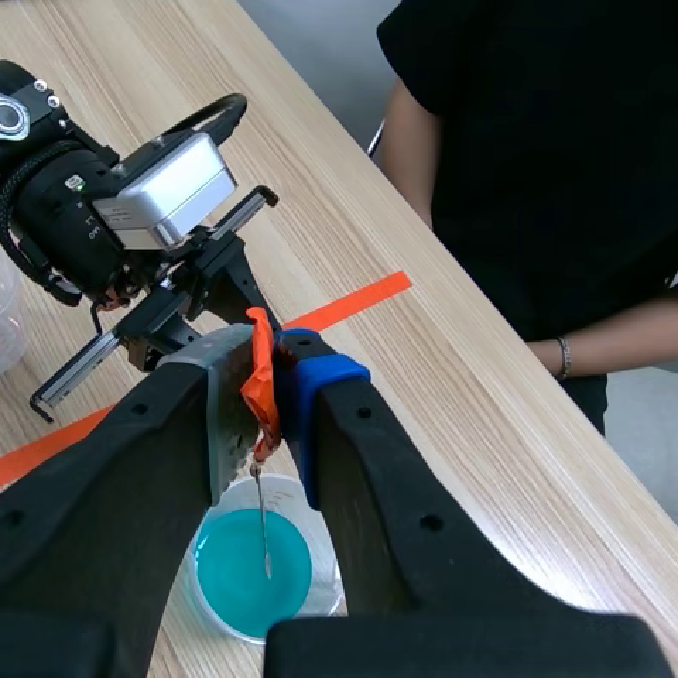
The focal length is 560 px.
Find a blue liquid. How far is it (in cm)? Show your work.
Position in the image: (249, 601)
Endpoints: (208, 600), (299, 534)
Apparent size = sqrt((299 - 208)^2 + (600 - 534)^2) = 112 px
Actual size: about 7.2 cm
Depth = focal length * actual size / apparent size = 560 * 7.2 / 112 = 36.0 cm
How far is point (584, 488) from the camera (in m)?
0.488
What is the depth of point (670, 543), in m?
0.483
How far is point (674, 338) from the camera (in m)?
0.669
